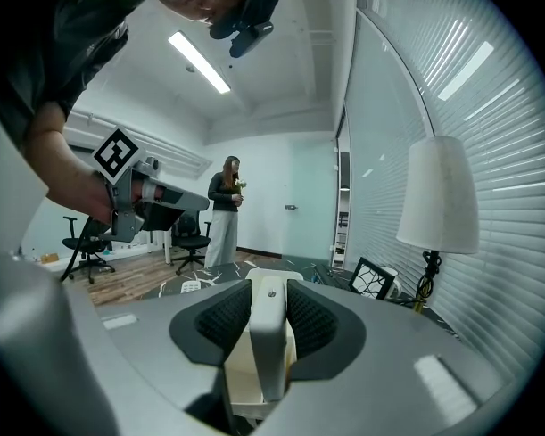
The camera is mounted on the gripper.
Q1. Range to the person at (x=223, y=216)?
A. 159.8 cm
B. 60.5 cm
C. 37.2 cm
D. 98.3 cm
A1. A

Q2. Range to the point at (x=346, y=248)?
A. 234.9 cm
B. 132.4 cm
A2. B

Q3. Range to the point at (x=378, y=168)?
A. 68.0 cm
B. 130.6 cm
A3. A

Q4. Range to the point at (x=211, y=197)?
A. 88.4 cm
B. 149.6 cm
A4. B

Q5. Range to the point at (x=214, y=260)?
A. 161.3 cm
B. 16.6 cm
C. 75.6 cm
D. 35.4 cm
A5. A

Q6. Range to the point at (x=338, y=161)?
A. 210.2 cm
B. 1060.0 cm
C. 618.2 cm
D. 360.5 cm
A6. A

